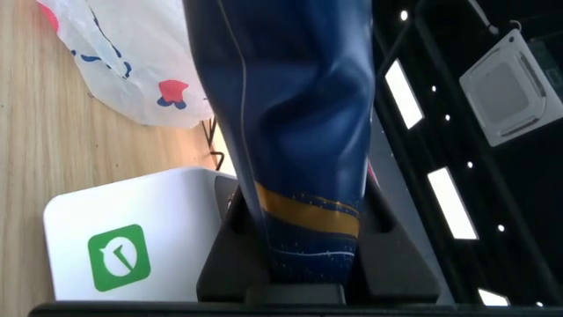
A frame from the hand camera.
(1) please estimate depth for the spot at pixel (x=100, y=202)
Give it in cm.
Solution: 9.8
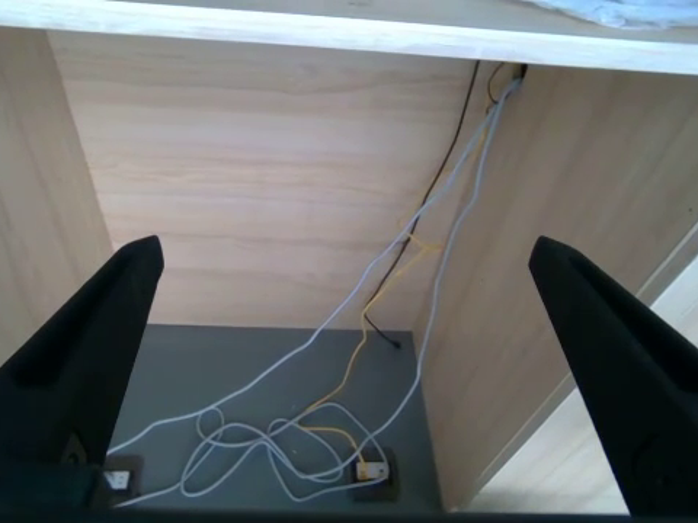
(2) please estimate depth for the spot at pixel (x=198, y=477)
Give it in cm.
Solution: 99.7
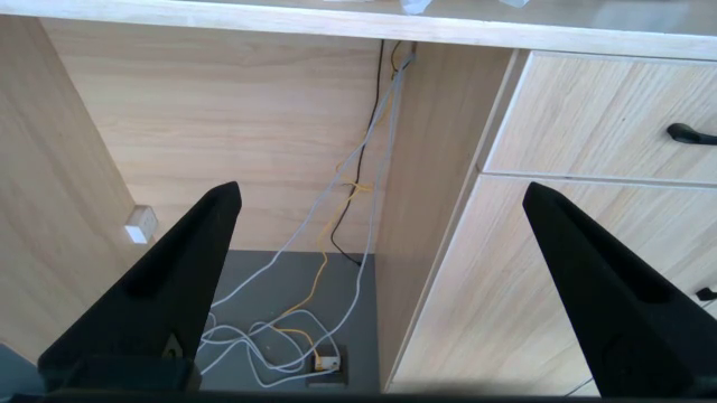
(3) please estimate depth for the drawers at (x=606, y=123)
Give it in cm.
Solution: 32.6
